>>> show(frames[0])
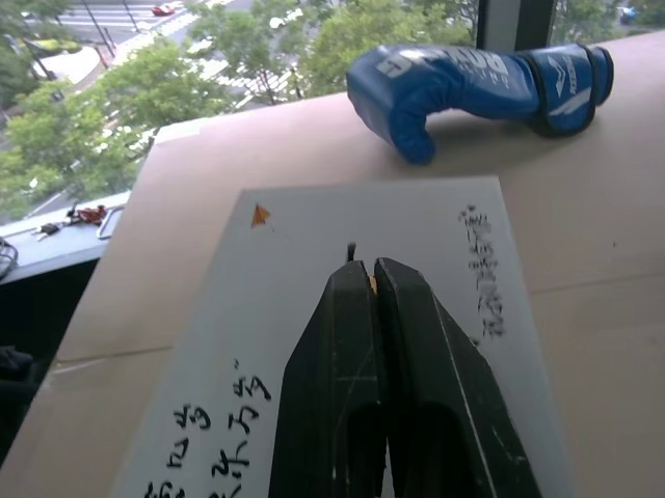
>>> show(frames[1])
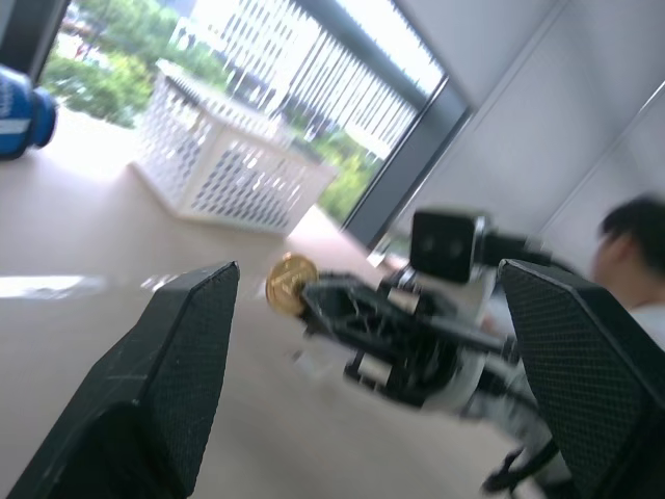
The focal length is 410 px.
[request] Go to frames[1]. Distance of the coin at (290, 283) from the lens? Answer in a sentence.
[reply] From where the picture was taken, the coin at (290, 283) is about 7.7 inches away.
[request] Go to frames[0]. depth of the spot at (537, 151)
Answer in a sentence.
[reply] Along the camera's viewing axis, the spot at (537, 151) is 15.1 inches out.
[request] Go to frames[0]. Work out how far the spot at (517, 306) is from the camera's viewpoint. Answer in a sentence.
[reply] From where the picture was taken, the spot at (517, 306) is about 4.5 inches away.
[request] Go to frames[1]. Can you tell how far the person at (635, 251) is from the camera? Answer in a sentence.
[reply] From the look of it, the person at (635, 251) is 34.6 inches from the camera.
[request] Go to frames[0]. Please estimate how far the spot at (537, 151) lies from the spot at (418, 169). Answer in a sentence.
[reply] The estimated distance from the spot at (418, 169) to the spot at (537, 151) is 4.4 inches.
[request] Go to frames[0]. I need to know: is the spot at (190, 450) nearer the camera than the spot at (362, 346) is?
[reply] no
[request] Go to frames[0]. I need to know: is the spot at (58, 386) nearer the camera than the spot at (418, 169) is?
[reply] yes
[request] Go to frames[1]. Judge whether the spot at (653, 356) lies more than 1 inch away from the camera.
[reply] yes
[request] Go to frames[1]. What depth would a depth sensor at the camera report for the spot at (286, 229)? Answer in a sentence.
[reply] The distance from the camera to the spot at (286, 229) is 25.2 inches.
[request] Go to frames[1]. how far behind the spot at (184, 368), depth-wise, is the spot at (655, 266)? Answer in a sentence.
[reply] From the viewpoint, the spot at (655, 266) is farther than the spot at (184, 368) by approximately 31.4 inches.
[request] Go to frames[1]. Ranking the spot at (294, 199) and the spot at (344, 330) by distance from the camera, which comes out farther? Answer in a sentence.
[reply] Looking at the spot at (294, 199) and the spot at (344, 330), the one further back is the spot at (294, 199).
